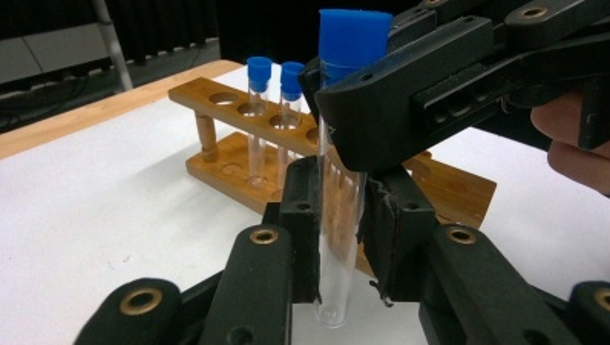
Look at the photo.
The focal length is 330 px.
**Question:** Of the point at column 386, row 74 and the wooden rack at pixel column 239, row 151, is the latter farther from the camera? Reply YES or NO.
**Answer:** YES

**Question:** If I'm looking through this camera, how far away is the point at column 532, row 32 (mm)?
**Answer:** 75mm

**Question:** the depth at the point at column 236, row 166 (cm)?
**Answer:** 30.5cm

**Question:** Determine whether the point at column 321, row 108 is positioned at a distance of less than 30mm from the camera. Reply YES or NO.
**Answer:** NO

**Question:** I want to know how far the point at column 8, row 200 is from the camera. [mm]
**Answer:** 285mm

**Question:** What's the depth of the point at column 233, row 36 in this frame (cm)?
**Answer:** 141.2cm

